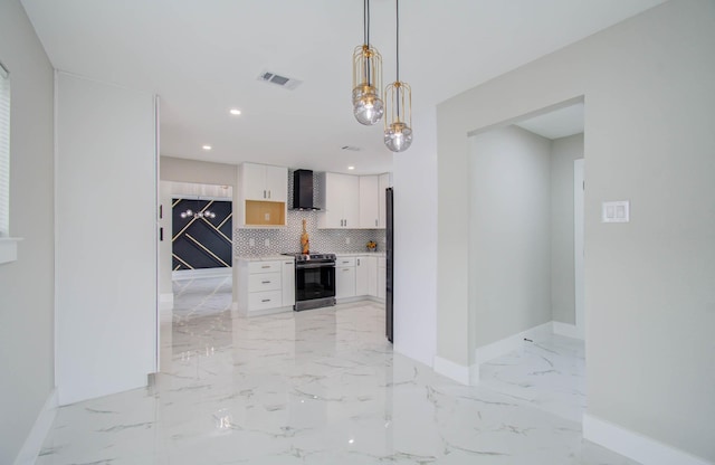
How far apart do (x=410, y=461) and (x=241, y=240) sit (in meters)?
4.64

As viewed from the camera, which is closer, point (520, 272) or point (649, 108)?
point (649, 108)

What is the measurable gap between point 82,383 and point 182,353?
3.43 feet

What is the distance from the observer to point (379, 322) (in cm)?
477

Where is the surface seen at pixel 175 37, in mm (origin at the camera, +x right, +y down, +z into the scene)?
(-1110, -1192, 2031)

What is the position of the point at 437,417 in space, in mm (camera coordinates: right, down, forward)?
(545, 1261, 2266)

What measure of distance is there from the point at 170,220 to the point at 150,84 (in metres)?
4.03

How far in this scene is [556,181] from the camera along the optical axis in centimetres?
408

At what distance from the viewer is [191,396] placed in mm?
2580

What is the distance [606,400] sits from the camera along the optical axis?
1.95 meters

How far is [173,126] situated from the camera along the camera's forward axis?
3691 mm

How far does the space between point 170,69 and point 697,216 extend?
3.34 meters

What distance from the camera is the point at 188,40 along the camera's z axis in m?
2.07

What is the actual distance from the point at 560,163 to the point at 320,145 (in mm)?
3031

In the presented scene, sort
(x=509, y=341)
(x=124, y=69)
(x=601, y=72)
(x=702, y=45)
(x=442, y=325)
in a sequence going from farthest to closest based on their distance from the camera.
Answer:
1. (x=509, y=341)
2. (x=442, y=325)
3. (x=124, y=69)
4. (x=601, y=72)
5. (x=702, y=45)

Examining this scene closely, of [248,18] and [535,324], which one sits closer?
[248,18]

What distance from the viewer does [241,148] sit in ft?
15.0

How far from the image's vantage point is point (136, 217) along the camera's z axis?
272 centimetres

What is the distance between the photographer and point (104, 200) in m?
2.60

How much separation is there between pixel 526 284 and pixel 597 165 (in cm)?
209

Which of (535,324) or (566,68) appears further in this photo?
(535,324)

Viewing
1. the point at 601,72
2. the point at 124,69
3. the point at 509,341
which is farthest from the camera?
the point at 509,341

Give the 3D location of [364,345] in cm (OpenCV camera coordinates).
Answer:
(8, 128, 374)
